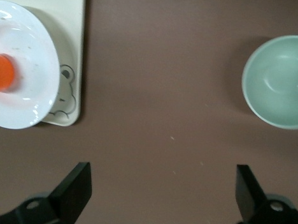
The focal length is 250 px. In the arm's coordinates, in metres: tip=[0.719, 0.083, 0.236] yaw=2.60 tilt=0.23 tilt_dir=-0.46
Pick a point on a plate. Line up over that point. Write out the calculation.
Plate: at (27, 85)
Where the gripper would land: (208, 97)
Offset right in the image ≈ -0.344 m
Offset up in the image ≈ 0.010 m
Image right, in the arm's axes = (cos(yaw), sin(yaw)) = (cos(2.60), sin(2.60)) = (-0.857, 0.516)
Image up, in the arm's axes = (-sin(yaw), cos(yaw)) = (-0.516, -0.857)
Move = offset right · image right + offset up · image up = -0.344 · (-0.857, 0.516) + 0.010 · (-0.516, -0.857) = (0.290, -0.186) m
Target = tip + move = (0.719, 0.083) + (0.290, -0.186) = (1.009, -0.103) m
Length of the move = √(0.290² + (-0.186)²) = 0.345 m
Lined up before the move (within 0.02 m)? 0.345 ≥ 0.02, so no
